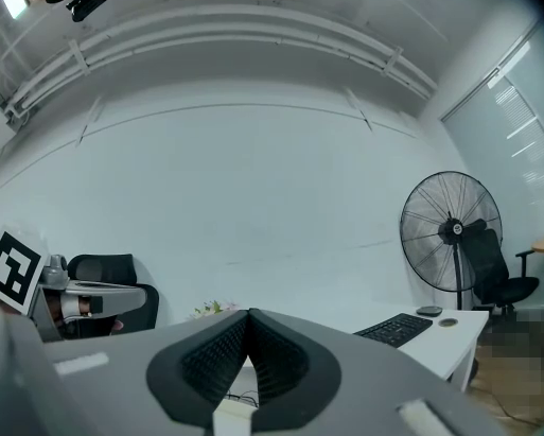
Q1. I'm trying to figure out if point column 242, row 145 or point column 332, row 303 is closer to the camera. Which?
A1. point column 332, row 303

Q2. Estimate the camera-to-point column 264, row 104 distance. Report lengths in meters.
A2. 1.060

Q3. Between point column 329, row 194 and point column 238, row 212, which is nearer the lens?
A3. point column 238, row 212

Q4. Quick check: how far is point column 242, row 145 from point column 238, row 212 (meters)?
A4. 0.419

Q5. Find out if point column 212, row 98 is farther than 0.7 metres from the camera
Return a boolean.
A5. True

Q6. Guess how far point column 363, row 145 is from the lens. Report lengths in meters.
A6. 1.118

